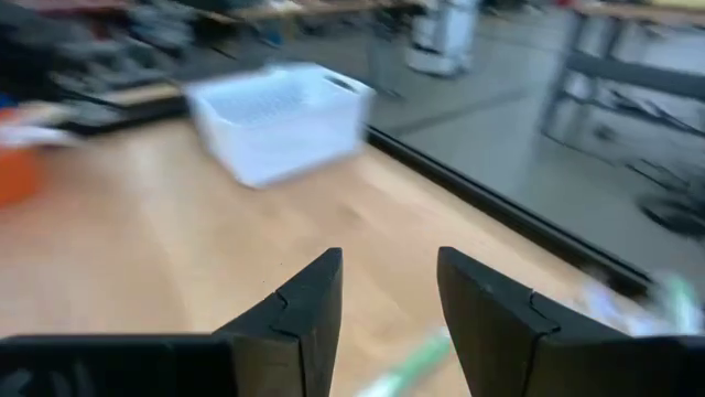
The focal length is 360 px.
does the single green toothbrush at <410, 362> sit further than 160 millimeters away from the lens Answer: yep
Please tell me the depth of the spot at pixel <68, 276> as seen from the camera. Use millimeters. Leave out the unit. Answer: 306
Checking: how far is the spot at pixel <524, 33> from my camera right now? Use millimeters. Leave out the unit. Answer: 4174
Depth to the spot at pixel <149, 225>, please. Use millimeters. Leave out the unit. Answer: 361
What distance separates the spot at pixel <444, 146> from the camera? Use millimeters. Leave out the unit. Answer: 2413
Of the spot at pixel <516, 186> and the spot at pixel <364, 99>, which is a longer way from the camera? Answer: spot at pixel <516, 186>
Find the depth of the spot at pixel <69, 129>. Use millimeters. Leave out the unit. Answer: 505
